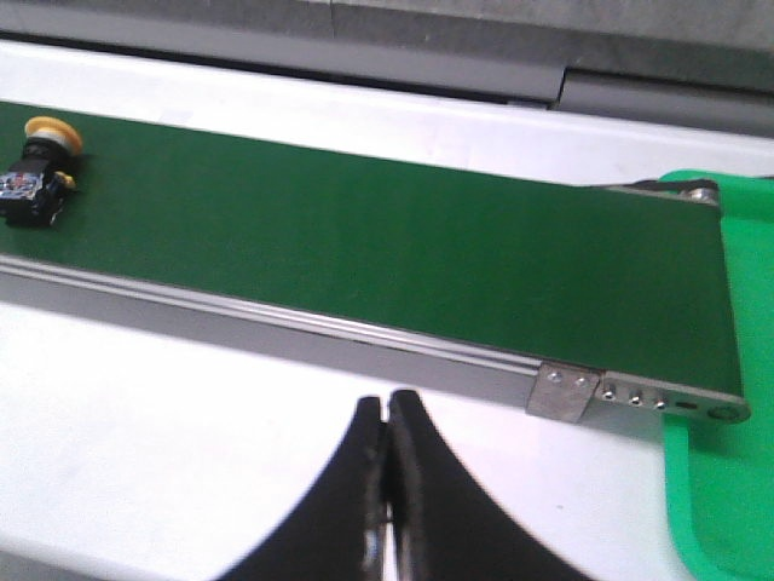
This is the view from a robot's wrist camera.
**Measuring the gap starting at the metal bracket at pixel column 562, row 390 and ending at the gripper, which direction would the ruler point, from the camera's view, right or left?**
Left

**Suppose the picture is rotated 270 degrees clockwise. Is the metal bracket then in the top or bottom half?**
Top

